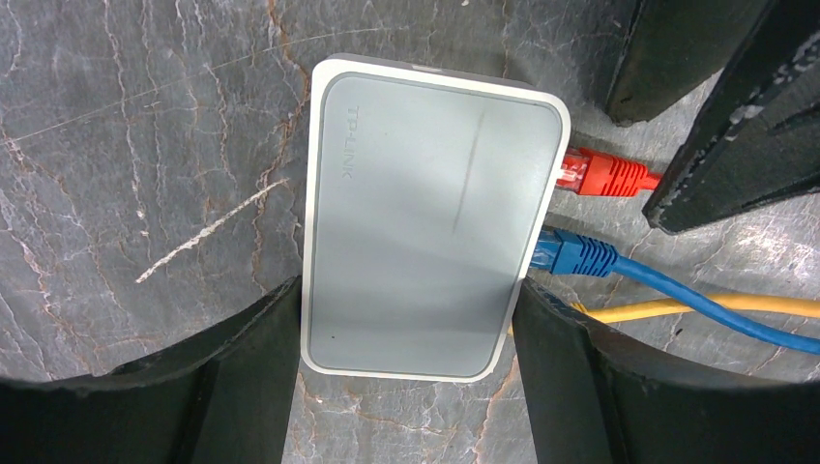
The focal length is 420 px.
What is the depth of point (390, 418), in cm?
19.1
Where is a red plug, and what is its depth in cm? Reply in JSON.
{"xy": [601, 174], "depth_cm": 12.8}
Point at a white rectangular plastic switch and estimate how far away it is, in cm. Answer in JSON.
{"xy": [439, 140], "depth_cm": 11.1}
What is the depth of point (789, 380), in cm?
20.5
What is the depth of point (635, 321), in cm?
17.5
